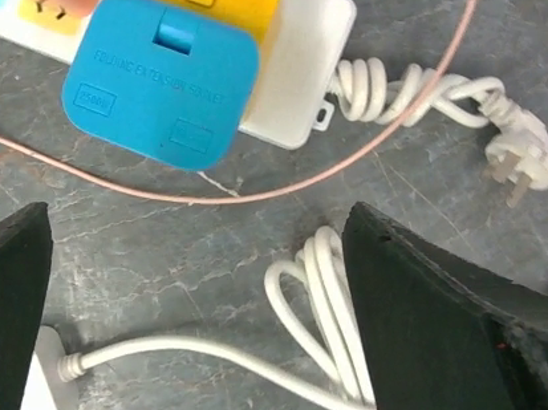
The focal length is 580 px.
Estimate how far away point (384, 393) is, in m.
0.117
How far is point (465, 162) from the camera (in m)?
0.298
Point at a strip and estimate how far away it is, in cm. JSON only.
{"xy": [301, 48], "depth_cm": 27.8}
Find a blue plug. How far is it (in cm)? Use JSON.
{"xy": [161, 82], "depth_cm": 20.6}
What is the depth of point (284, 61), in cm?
27.9
